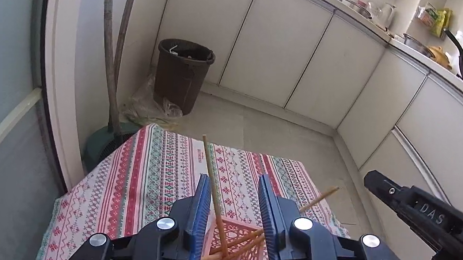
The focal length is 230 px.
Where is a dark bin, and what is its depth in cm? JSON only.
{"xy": [180, 75], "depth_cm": 89.0}
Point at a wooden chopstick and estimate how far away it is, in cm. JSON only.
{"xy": [223, 246], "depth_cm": 28.5}
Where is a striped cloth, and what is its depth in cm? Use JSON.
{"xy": [144, 167], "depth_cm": 42.2}
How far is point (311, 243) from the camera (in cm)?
6.8
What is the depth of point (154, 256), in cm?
6.2
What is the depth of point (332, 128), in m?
1.386
